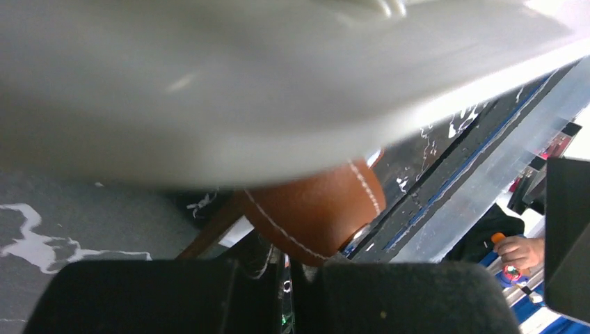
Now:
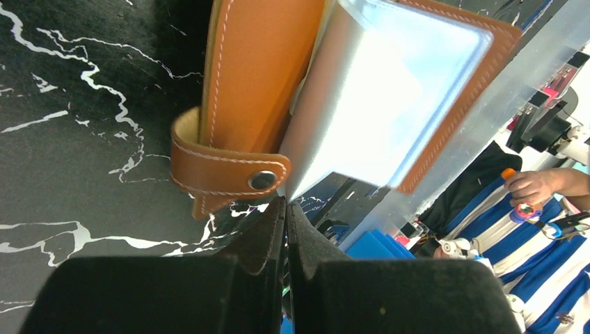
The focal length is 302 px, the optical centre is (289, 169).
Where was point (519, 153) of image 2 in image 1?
[521, 215]
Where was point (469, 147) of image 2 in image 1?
[476, 206]
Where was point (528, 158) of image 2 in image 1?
[529, 221]
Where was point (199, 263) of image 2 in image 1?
on the gripper
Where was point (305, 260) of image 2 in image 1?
on the gripper
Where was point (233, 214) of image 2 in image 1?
hidden
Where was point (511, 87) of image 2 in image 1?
[514, 151]
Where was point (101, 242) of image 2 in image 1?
hidden
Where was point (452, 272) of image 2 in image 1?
on the gripper
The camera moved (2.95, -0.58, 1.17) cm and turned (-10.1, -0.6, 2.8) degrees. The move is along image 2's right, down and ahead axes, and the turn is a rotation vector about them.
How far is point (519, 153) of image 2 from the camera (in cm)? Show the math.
Match in image 1: (521, 215)
Lens distortion: small
Without the rotation = (521, 215) rotated by (10.1, 0.6, -2.8) degrees = (525, 150)
Parallax in x = 525 − 519 = 6 px, too small to triangulate
Estimated depth ≈ 96.7 cm
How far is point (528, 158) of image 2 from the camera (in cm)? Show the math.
Match in image 1: (529, 221)
Lens distortion: small
Without the rotation = (529, 221) rotated by (10.1, 0.6, -2.8) degrees = (532, 156)
Parallax in x = 532 − 528 = 4 px, too small to triangulate
Estimated depth ≈ 101.9 cm
